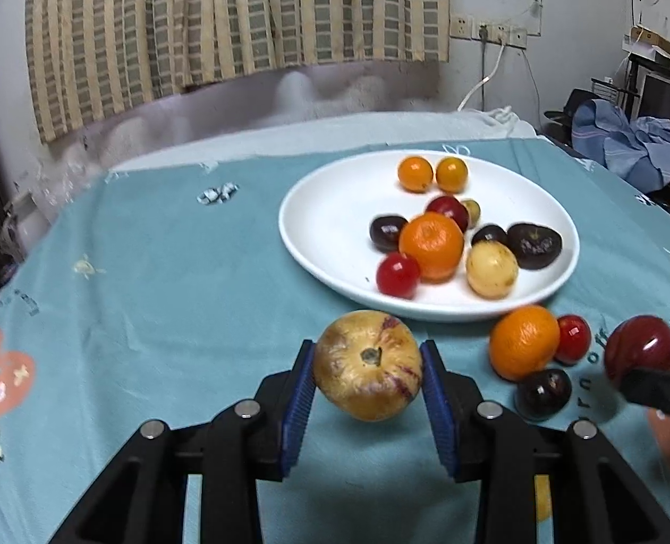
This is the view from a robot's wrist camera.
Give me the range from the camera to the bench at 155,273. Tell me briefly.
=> Relative to the camera, the bench at 155,273 sits at a depth of 26.8 cm.
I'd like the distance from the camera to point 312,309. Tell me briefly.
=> The camera is separated from point 312,309 by 22.3 cm.
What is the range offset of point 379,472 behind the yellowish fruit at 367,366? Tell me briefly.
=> The difference in camera distance, point 379,472 minus the yellowish fruit at 367,366, is 3.3 cm.
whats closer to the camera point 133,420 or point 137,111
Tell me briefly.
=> Of point 133,420 and point 137,111, the one in front from the camera's view is point 133,420.
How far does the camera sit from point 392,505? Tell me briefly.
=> The range from the camera to point 392,505 is 12.2 cm.
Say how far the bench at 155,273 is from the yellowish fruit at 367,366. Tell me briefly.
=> The distance separating the bench at 155,273 and the yellowish fruit at 367,366 is roughly 24.3 cm.
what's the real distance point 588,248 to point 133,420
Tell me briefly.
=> Between point 588,248 and point 133,420, the distance is 38.2 cm.
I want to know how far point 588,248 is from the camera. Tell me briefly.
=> Point 588,248 has a depth from the camera of 23.6 cm.
